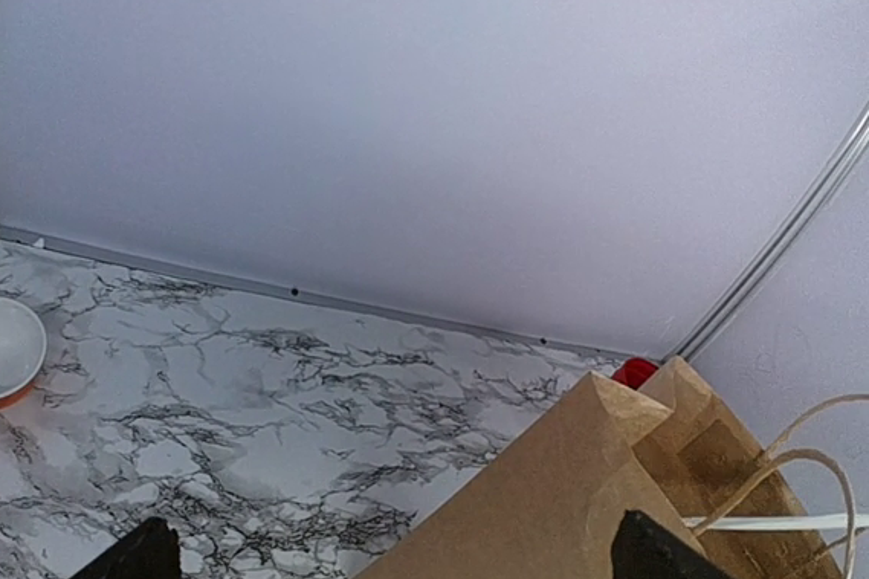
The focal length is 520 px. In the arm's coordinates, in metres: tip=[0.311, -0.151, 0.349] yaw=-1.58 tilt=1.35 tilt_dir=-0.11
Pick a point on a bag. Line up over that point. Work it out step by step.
Bag: at (510, 561)
Going straight down, the gripper lands: below the picture
Gap right in the picture: about 0.128 m
Gap up in the picture: about 0.060 m
Picture right, in the arm's axes = (cos(yaw), sin(yaw)) = (cos(-1.58), sin(-1.58)) = (-0.009, -1.000)
Picture up, in the arm's axes = (-sin(yaw), cos(yaw)) = (1.000, -0.009)
Move = gap right * picture right + gap up * picture up = 0.128 * (-0.009, -1.000) + 0.060 * (1.000, -0.009) = (0.059, -0.129) m
Target = tip + move = (0.311, -0.151) + (0.059, -0.129) = (0.370, -0.280) m
Distance to move = sqrt(0.059^2 + (-0.129)^2) = 0.142 m
Lined up before moving (within 0.02 m)? 0.142 >= 0.02, so no
